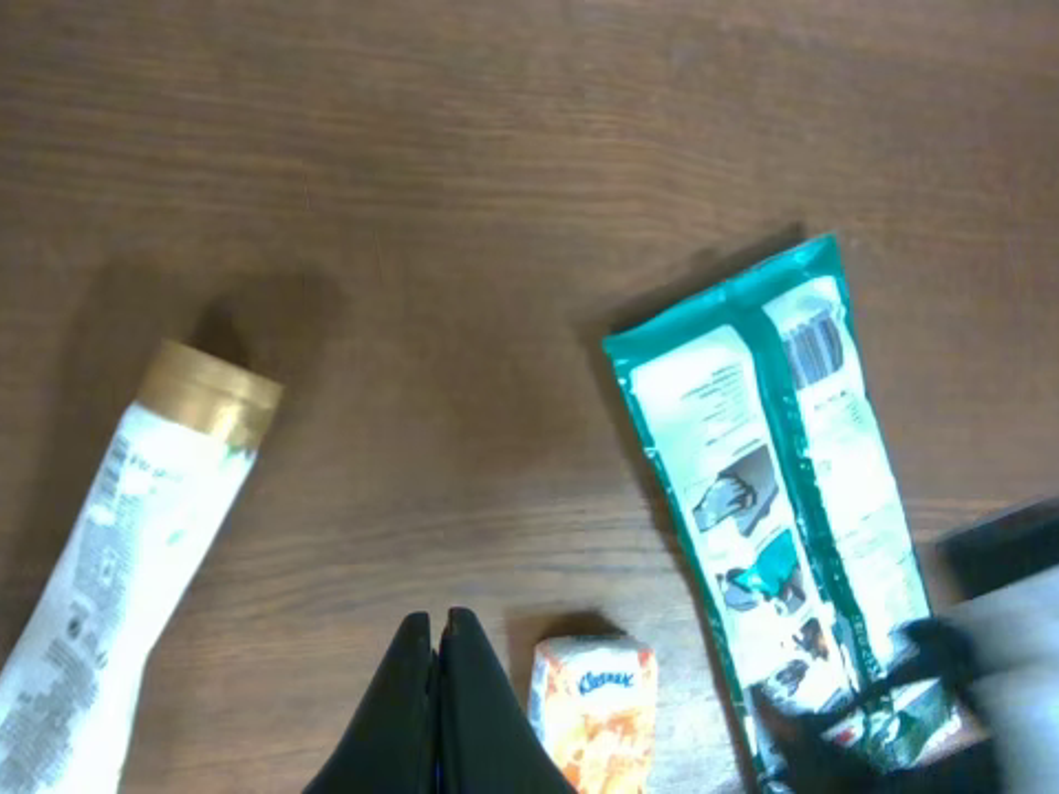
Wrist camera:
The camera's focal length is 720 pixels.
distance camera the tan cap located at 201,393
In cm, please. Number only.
24.5
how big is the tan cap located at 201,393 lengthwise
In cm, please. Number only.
4.5
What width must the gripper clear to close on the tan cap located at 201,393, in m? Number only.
0.024
